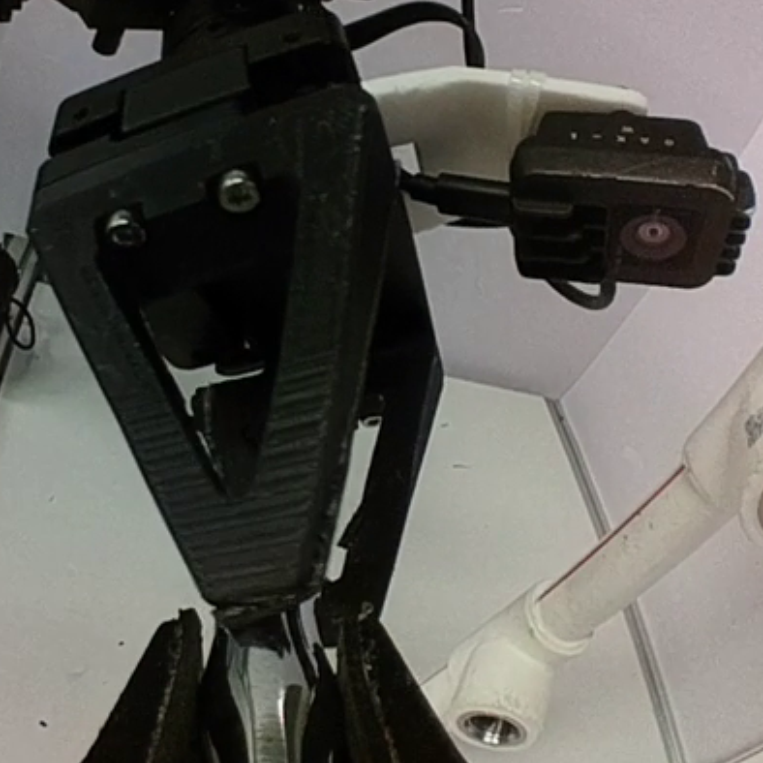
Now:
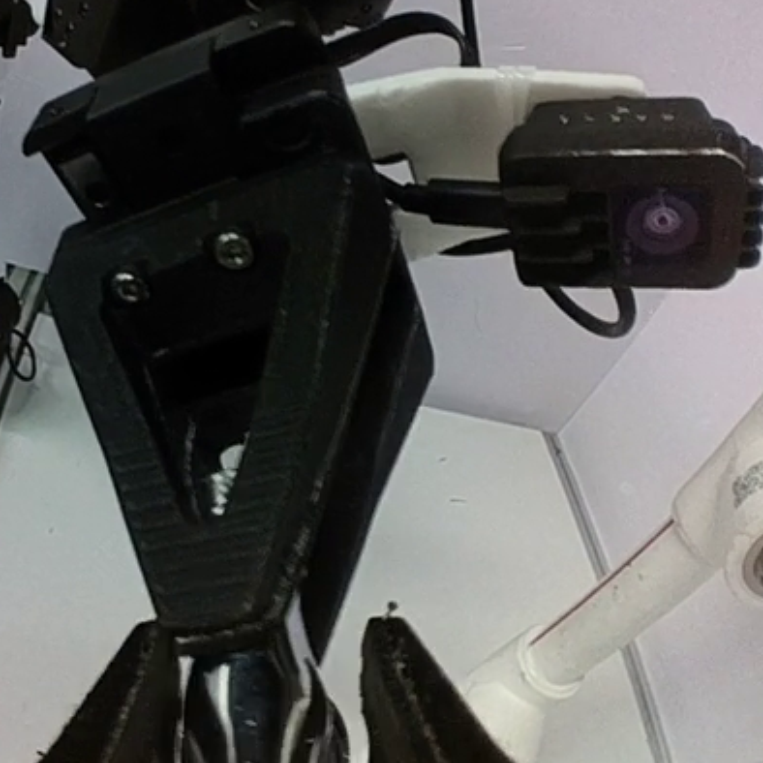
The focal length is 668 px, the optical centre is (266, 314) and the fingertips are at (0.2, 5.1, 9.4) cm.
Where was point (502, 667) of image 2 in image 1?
[509, 623]
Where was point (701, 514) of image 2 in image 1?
[713, 456]
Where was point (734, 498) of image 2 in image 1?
[748, 437]
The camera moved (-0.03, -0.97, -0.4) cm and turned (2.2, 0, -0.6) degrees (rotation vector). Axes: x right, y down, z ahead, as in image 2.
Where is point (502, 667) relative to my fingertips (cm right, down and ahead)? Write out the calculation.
In image 1: (509, 623)
Lens distortion: too large to triangulate
Estimated depth ≈ 22.4 cm
Right of the camera ≈ 9.2 cm
Down from the camera ≈ 13.7 cm
From the fingertips = (right, down, depth) - fingertips = (9.2, 13.7, 22.4) - (0.2, 5.1, 9.4) = (9.0, 8.6, 13.0) cm
Between the fingers? no
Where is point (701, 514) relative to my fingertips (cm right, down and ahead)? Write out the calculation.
In image 1: (713, 456)
Lens distortion: too large to triangulate
Estimated depth ≈ 16.0 cm
Right of the camera ≈ 12.7 cm
Down from the camera ≈ 5.8 cm
From the fingertips = (right, down, depth) - fingertips = (12.7, 5.8, 16.0) - (0.2, 5.1, 9.4) = (12.5, 0.7, 6.6) cm
Between the fingers? no
